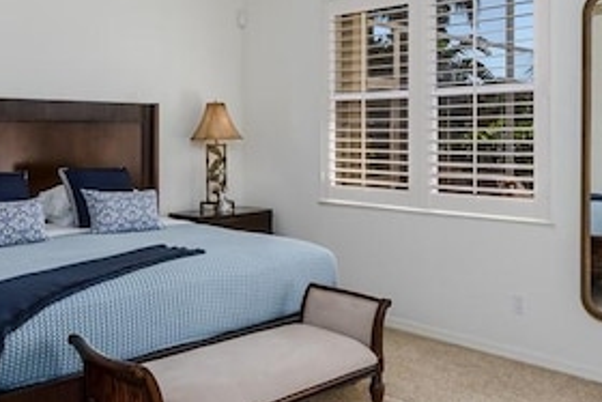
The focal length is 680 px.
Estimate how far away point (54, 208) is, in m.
4.387
